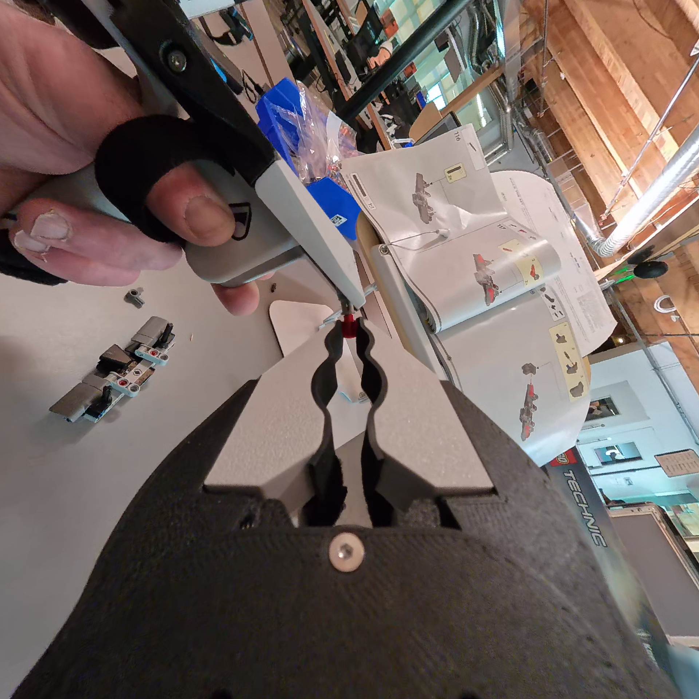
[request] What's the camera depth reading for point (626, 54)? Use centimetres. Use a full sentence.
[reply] In camera coordinates, point (626, 54) has a depth of 341.4 centimetres.
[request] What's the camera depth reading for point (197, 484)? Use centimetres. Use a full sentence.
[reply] In camera coordinates, point (197, 484) has a depth of 6.4 centimetres.
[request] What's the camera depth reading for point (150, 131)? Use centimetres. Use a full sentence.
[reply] In camera coordinates, point (150, 131) has a depth of 9.6 centimetres.
